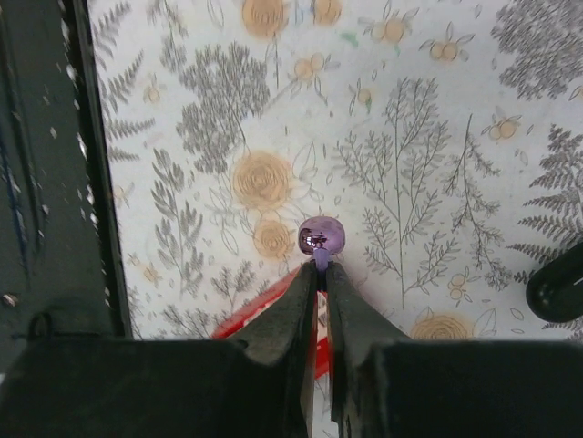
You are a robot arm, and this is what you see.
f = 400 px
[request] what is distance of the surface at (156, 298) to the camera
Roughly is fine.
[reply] 31 cm
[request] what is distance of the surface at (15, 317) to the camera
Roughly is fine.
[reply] 32 cm
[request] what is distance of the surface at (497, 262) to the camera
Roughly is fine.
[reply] 26 cm
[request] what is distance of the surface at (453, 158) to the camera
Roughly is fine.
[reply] 25 cm
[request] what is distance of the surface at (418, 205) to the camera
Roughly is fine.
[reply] 26 cm
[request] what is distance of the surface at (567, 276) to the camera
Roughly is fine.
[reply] 23 cm
